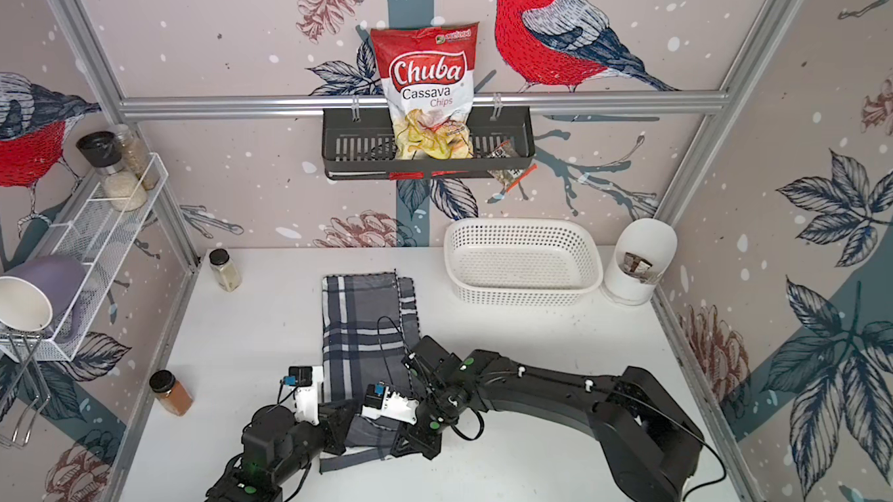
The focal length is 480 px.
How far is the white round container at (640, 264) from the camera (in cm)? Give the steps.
Edges: (629, 307), (651, 220)
Physical span ~ 20.4 cm
Apparent span = sqrt((651 - 629)**2 + (307 - 220)**2) = 90 px
Depth = focal length * physical span / apparent span = 480 * 20.4 / 90 = 108.8 cm
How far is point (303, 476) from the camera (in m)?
0.752
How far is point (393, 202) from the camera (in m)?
1.176
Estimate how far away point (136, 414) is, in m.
1.014
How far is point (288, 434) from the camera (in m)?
0.654
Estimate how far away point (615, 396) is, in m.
0.523
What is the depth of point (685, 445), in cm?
51.0
